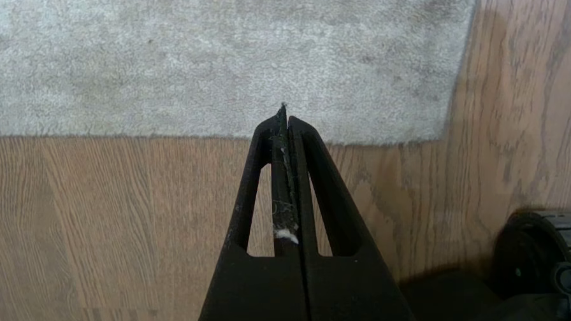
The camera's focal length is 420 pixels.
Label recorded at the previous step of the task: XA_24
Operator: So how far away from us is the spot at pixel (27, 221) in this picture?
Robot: 52.6 cm
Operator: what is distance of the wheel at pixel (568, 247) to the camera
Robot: 45.2 cm
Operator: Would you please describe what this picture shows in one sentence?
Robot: A black two-fingered gripper points towards a pale grey, fuzzy piece of fabric on a brown wood-grain surface, with a dark object partly visible at the lower right.
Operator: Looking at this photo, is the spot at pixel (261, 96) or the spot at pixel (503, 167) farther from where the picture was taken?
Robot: The spot at pixel (503, 167)
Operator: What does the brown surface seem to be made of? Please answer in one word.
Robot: Wood
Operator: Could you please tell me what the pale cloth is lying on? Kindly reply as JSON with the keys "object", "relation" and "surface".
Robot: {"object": "pale cloth", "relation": "on", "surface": "wood-grain surface"}
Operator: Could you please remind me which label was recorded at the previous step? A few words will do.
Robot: The label was XA_24.
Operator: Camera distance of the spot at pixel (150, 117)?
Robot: 46.3 cm
